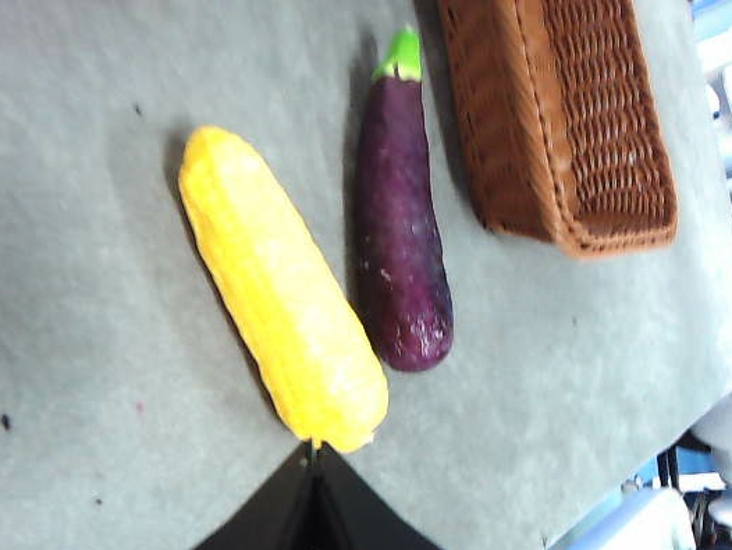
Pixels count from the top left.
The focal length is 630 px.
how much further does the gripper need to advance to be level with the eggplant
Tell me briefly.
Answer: Approx. 6.7 in.
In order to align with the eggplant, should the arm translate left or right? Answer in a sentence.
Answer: It's right for the eggplant.
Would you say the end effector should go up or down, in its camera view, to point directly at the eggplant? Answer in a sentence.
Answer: The answer is up.
